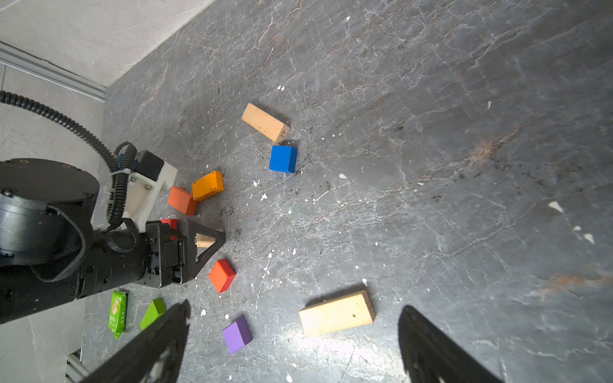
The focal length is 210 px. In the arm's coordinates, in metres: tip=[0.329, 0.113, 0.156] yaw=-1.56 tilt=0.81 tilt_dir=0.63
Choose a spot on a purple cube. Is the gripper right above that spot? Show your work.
Purple cube: at (237, 334)
Spot straight below the gripper: (365, 266)
Error right in the image ≈ -0.161 m
Error up in the image ≈ -0.087 m
Image right, in the arm's axes = (cos(yaw), sin(yaw)) = (cos(-1.56), sin(-1.56)) = (0.011, -1.000)
Image up, in the arm's axes = (-sin(yaw), cos(yaw)) = (1.000, 0.011)
Move = error right × image right + error up × image up = -0.161 × (0.011, -1.000) + (-0.087) × (1.000, 0.011) = (-0.089, 0.160) m
Target = tip + move = (0.329, 0.113) + (-0.089, 0.160) = (0.240, 0.273) m
Length of the move = √((-0.089)² + 0.160²) = 0.183 m
Lined up (within 0.02 m)? 0.183 ≥ 0.02, so no
